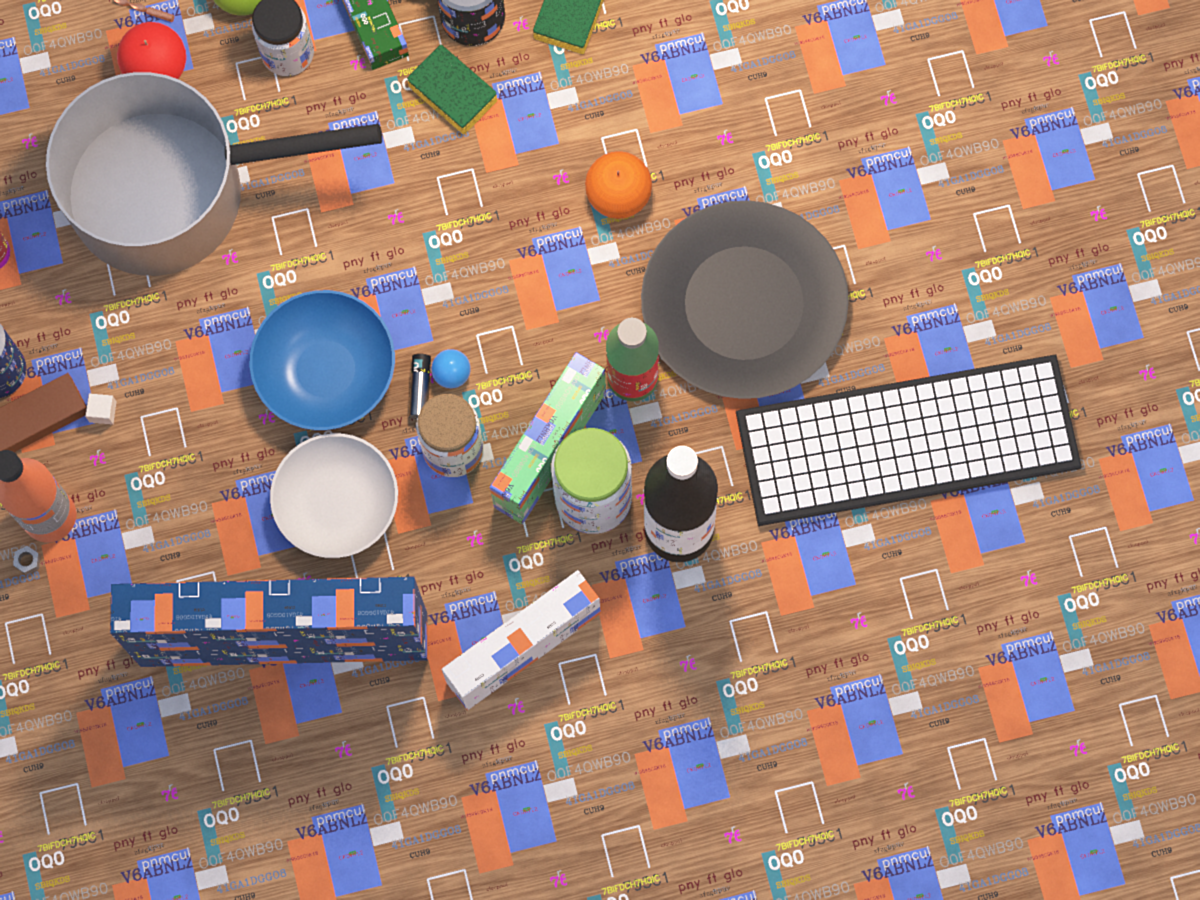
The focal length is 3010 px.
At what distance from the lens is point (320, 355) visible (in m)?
3.33

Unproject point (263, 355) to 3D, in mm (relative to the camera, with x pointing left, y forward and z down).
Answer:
(369, 3308, -104)

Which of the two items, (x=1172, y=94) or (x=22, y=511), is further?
(x=1172, y=94)

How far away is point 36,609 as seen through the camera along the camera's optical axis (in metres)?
3.27

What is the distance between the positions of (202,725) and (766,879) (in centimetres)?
62.5

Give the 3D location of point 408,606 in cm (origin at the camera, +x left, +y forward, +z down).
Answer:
(19.5, 306.3, 15.9)

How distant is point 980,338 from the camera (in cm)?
332.6

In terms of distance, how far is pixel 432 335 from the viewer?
10.947 feet

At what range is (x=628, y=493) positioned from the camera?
3202 millimetres

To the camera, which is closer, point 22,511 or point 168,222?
point 22,511

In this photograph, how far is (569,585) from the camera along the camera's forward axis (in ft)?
10.43

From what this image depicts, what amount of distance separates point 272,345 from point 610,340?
392 mm

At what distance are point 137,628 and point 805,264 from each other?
2.773 ft

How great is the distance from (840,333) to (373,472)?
1.751 ft

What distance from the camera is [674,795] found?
10.517 ft

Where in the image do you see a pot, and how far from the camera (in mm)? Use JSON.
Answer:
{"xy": [159, 170], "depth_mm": 3385}

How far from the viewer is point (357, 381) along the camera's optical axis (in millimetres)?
3320
